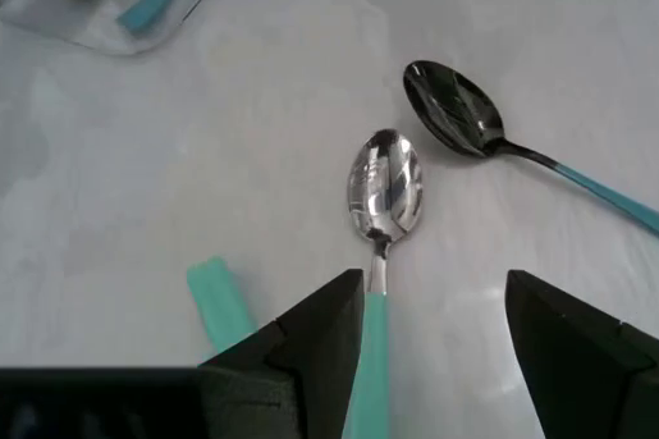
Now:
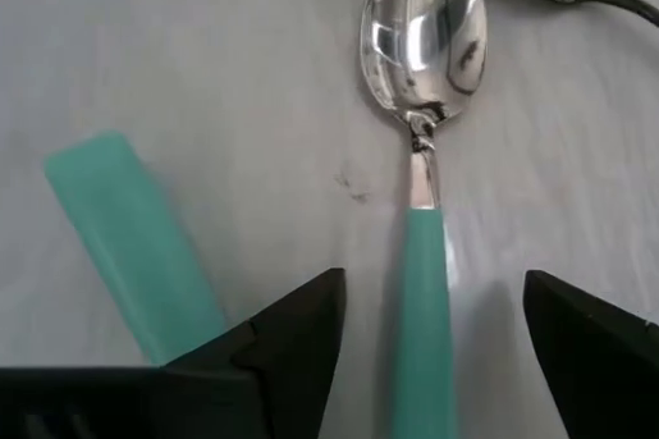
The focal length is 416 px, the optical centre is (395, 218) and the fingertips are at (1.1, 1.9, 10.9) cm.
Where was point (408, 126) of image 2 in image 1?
[375, 243]
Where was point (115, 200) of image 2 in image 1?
[214, 293]
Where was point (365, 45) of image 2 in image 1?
[346, 202]
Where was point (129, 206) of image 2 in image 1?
[221, 296]
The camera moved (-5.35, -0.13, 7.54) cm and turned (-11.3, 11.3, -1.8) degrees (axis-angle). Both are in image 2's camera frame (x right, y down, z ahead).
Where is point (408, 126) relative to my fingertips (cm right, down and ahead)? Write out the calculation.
In image 1: (375, 243)
Lens distortion: small
Without the rotation = (375, 243) rotated by (11.3, -11.3, 1.8) degrees = (291, 158)
Parallax in x = 291 - 408 = -117 px
Pixels from centre = 291 - 395 = -104 px
Depth = (focal length · move right - pixels from centre · move ahead) / parallax = (416 · (-5.35) - (-104) · 7.54) / (-117) = (-2225.6 - (-784.16)) / (-117) = -1441.44 / (-117) = 12.3 cm
Right of the camera = (x - centre x) · depth / focal length = (408 - 395) · 12.3 / 416 = 0.4 cm
Down from the camera = (y - centre y) · depth / focal length = (126 - 218) · 12.3 / 416 = -2.7 cm
From the fingertips = (right, down, depth) - fingertips = (0.4, -2.7, 12.3) - (1.1, 1.9, 10.9) = (-0.7, -4.6, 1.4) cm
Between the fingers? no
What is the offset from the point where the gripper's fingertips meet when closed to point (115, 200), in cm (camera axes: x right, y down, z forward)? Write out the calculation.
In image 1: (214, 293)
Lens distortion: small
Without the rotation = (214, 293) rotated by (11.3, -11.3, 1.8) degrees = (108, 206)
Parallax in x = 108 - 115 = -7 px, too small to triangulate
Depth by eye ≈ 9.8 cm
Right of the camera = (x - centre x) · depth / focal length = (115 - 395) · 9.8 / 416 = -6.6 cm
Down from the camera = (y - centre y) · depth / focal length = (200 - 218) · 9.8 / 416 = -0.4 cm
From the fingertips = (right, down, depth) - fingertips = (-6.6, -0.4, 9.8) - (1.1, 1.9, 10.9) = (-7.7, -2.3, -1.1) cm
Between the fingers? no
